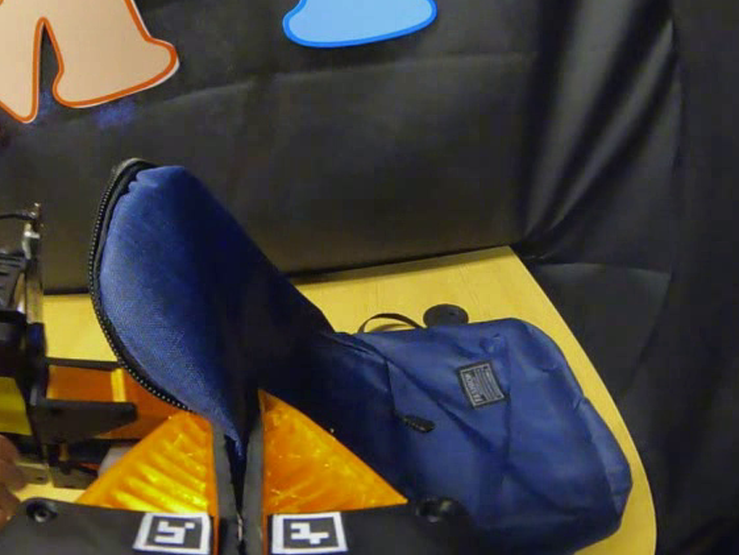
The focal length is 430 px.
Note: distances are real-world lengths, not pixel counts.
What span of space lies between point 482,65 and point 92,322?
625 mm

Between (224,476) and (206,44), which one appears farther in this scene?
(206,44)

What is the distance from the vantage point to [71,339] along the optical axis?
0.47m

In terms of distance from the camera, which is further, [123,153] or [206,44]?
[123,153]

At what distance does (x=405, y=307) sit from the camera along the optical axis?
0.49 meters

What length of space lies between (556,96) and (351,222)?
295mm

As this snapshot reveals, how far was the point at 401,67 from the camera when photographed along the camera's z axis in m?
0.36

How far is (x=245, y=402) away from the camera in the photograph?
12.4 centimetres

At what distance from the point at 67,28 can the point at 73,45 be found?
2.2 centimetres

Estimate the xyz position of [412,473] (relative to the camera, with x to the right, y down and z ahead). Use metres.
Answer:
(0.040, 0.155, 0.268)

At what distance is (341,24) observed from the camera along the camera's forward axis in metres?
0.32

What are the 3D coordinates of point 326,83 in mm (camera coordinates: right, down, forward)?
(-33, -207, 360)

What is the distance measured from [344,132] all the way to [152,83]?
0.666 feet

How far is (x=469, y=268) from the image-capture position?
544 millimetres

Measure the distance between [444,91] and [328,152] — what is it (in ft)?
0.47

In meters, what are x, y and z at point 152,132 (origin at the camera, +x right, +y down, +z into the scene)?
(-0.218, -0.168, 0.365)

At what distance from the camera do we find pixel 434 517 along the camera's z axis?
80mm

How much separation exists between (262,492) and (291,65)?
381mm

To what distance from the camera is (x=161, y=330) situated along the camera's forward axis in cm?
10.1

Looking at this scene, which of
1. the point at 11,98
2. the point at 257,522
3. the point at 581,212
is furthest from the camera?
the point at 581,212

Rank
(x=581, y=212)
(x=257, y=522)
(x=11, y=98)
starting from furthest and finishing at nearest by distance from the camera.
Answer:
(x=581, y=212) > (x=11, y=98) > (x=257, y=522)

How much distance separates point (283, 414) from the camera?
128 mm

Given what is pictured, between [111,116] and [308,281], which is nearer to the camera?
[111,116]
